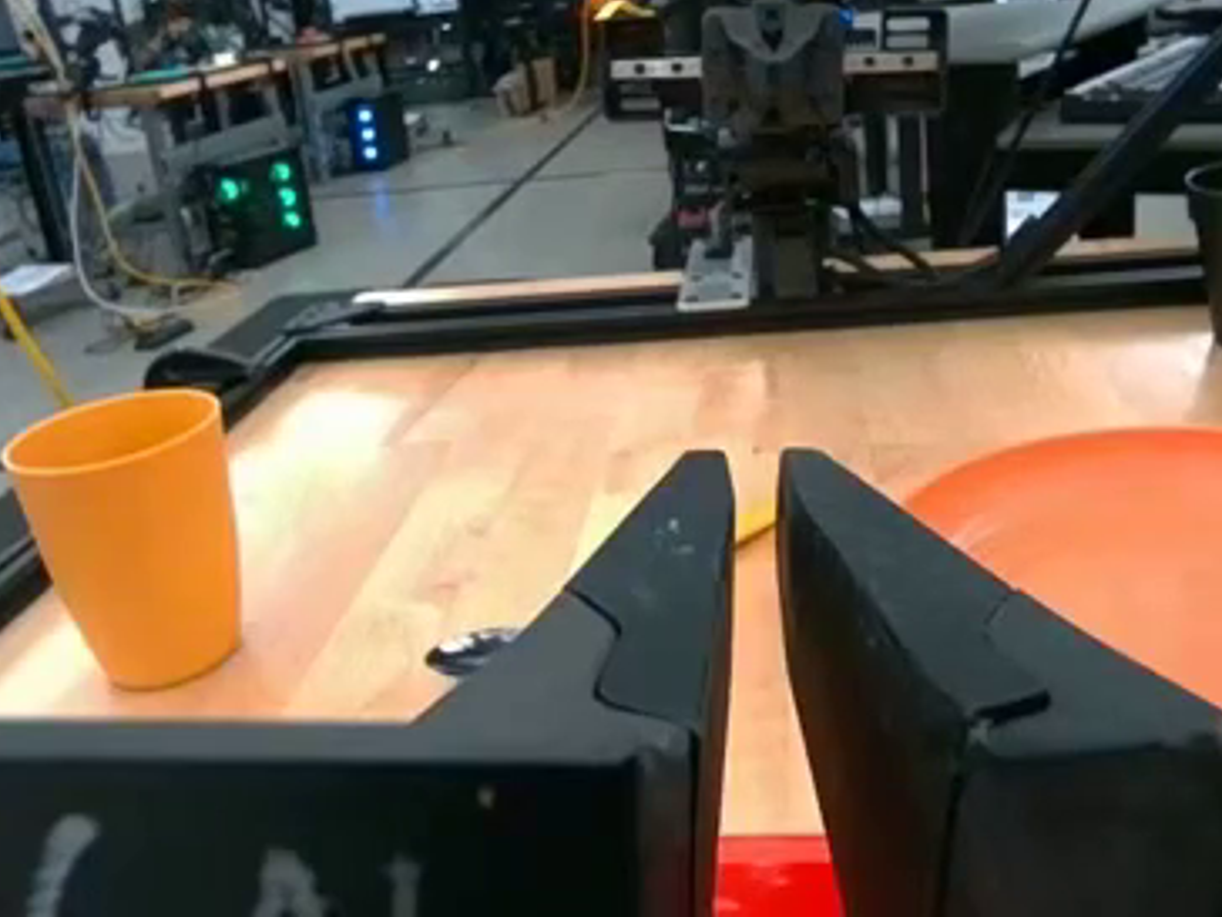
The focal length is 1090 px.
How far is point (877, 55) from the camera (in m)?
0.582
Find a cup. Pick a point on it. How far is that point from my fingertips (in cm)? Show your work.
Where the fingertips would meet: pixel (754, 512), depth: about 11.0 cm
Cup: pixel (149, 512), depth: about 40.7 cm
Forward = object depth - fingertip depth = 40.7 - 11.0 = 29.7 cm
Right of the fingertips: about -20.0 cm
Down from the fingertips: about 5.2 cm
Total distance = sqrt(forward^2 + right^2 + down^2) = sqrt(29.7^2 + (-20.0)^2 + 5.2^2) = 36.2 cm
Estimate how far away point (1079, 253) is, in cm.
81.0
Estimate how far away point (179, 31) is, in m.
5.180
